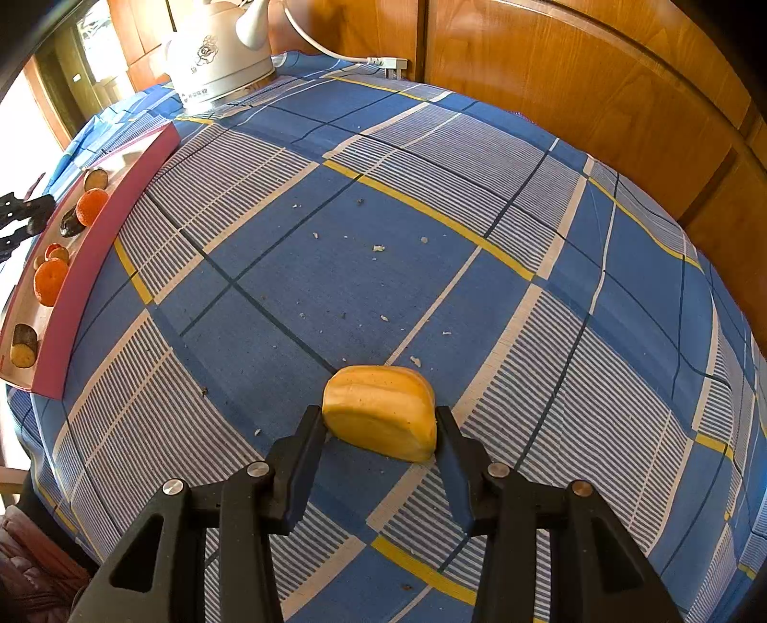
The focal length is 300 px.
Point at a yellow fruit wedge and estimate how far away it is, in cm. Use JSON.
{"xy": [379, 409], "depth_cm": 10.0}
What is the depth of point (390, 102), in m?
0.231
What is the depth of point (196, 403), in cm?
12.2
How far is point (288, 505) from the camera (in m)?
0.065
